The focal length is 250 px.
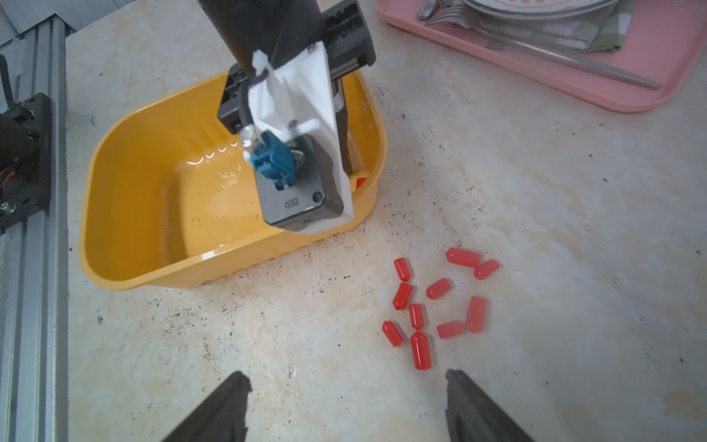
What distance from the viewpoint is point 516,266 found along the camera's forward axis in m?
0.19

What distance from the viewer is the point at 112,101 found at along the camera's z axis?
0.35 meters

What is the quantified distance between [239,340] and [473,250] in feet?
0.68

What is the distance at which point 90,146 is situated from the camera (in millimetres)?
323

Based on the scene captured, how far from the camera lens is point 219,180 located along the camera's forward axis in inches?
10.43

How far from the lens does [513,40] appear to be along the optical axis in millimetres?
247

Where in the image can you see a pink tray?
[658, 46]

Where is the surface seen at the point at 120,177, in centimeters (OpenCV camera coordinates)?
(-21.2, -4.8, 23.0)

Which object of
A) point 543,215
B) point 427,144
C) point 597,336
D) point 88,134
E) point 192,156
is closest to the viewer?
point 597,336

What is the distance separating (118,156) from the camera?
0.753 feet

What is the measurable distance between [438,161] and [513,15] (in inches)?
5.84

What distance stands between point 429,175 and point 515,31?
16.4 cm

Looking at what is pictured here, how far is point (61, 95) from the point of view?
37.3cm

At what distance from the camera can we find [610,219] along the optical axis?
0.19 meters

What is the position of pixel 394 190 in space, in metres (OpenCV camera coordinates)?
(0.042, -0.036, 0.231)

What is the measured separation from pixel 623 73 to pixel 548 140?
8.5 cm

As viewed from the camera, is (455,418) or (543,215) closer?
(455,418)

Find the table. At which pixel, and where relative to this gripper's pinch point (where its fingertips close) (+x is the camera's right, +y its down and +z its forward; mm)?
[535,191], offset (158, -83, 114)

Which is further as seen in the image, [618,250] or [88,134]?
[88,134]
